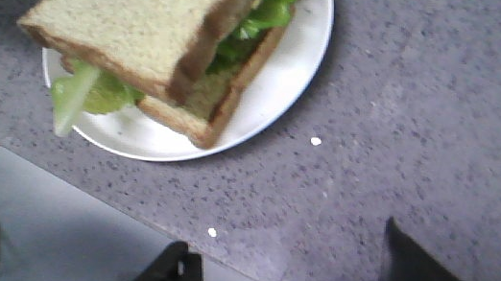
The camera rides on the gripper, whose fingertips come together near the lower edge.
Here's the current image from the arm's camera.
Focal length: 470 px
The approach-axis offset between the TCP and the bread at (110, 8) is one hundred fifty-eight millimetres.
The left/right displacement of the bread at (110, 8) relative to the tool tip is ninety-two millimetres left.
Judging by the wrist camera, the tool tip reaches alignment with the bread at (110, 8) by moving up.
